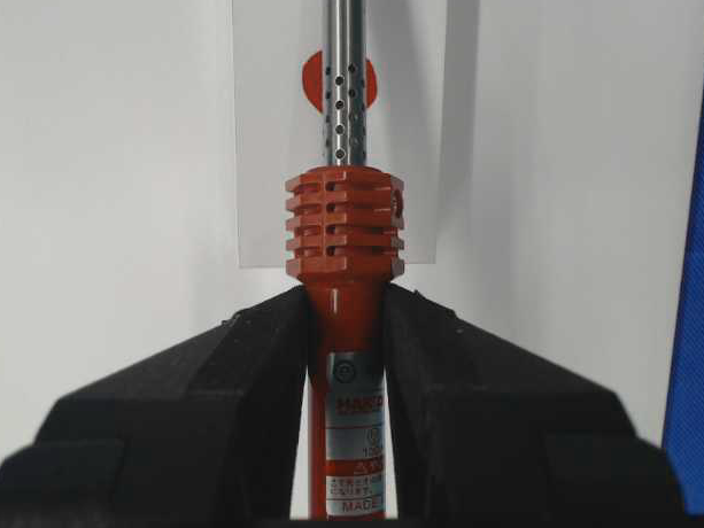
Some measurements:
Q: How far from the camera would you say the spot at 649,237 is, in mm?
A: 243 millimeters
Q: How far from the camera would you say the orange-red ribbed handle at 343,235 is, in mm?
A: 151 millimeters
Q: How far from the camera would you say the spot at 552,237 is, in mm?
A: 239 millimeters
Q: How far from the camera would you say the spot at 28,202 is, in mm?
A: 216 millimeters
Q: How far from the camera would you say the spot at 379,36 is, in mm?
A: 199 millimeters
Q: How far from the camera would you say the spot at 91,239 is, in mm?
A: 220 millimeters
